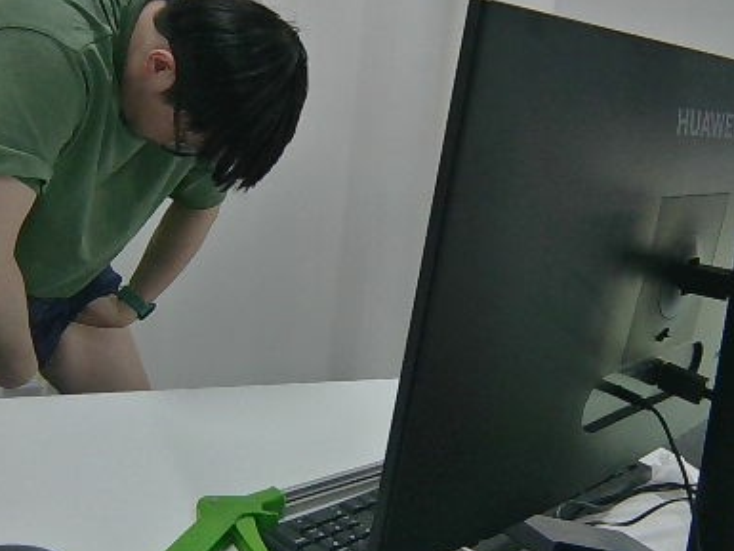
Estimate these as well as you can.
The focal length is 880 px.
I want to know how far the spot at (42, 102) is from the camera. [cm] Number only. 109.6
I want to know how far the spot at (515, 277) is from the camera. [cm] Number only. 49.0
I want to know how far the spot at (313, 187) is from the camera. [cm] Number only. 240.5
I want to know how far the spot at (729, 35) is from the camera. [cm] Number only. 196.6
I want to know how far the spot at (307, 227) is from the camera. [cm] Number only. 242.7
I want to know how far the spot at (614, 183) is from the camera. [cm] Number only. 53.5
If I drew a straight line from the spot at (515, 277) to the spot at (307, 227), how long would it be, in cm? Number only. 195.6
